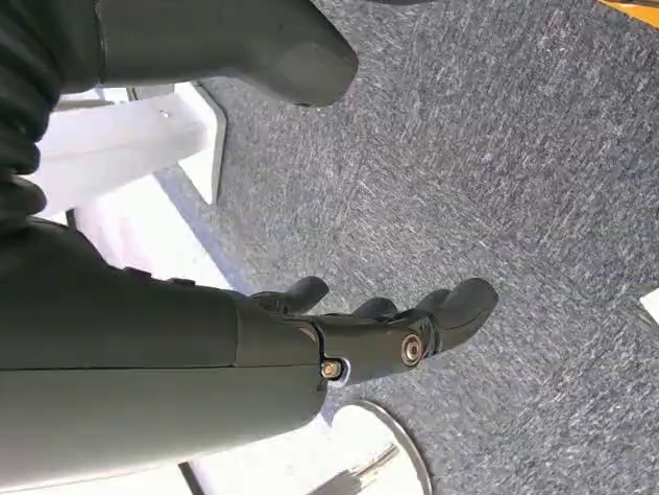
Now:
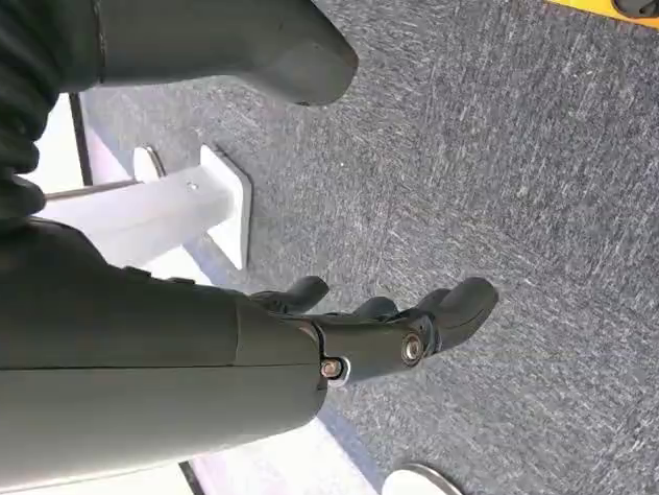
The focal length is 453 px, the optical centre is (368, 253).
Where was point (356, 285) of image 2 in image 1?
[323, 231]
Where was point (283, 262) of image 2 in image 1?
[253, 201]
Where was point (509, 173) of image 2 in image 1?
[477, 139]
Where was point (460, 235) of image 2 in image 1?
[425, 193]
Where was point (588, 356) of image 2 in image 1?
[527, 317]
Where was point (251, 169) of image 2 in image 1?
[227, 103]
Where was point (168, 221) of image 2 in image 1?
[138, 149]
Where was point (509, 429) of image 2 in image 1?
[451, 376]
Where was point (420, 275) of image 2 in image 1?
[384, 227]
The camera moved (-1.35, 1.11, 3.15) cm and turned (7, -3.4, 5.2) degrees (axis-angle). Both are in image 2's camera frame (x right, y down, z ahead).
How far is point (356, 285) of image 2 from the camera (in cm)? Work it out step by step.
Same point in image 1: (323, 231)
Lens distortion: small
With the camera's turn undone = (323, 231) rotated by (-7, 3.4, -5.2) degrees = (351, 289)
Disparity in x = 351 − 356 = -5 px, too small to triangulate
Estimated depth ≈ 103.2 cm
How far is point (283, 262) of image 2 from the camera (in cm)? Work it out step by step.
Same point in image 1: (253, 201)
Lens distortion: small
With the camera's turn undone = (253, 201) rotated by (-7, 3.4, -5.2) degrees = (280, 266)
Disparity in y = 266 − 262 = 4 px, too small to triangulate
Estimated depth ≈ 124.7 cm
